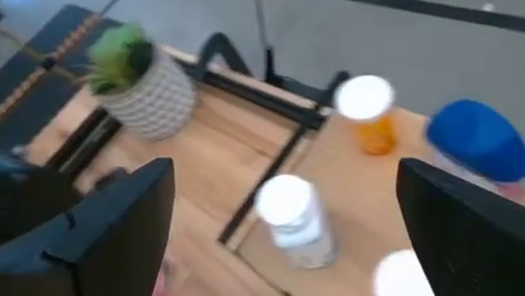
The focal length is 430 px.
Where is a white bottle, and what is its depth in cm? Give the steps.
Location: (289, 209)
Endpoints: (272, 235), (323, 209)
Apparent span = √((323 − 272)² + (235 − 209)²) = 57 px
Physical span ≈ 4.2 cm
Depth = focal length × physical span ÷ apparent span = 430 × 4.2 ÷ 57 = 31.7 cm
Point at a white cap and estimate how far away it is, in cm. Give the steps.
Location: (366, 95)
Endpoints: (335, 98), (395, 98)
Apparent span = 395 − 335 = 60 px
Physical span ≈ 4.9 cm
Depth = focal length × physical span ÷ apparent span = 430 × 4.9 ÷ 60 = 35.1 cm
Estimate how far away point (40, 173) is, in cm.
28.2
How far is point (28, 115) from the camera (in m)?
2.448
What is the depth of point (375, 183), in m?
0.381
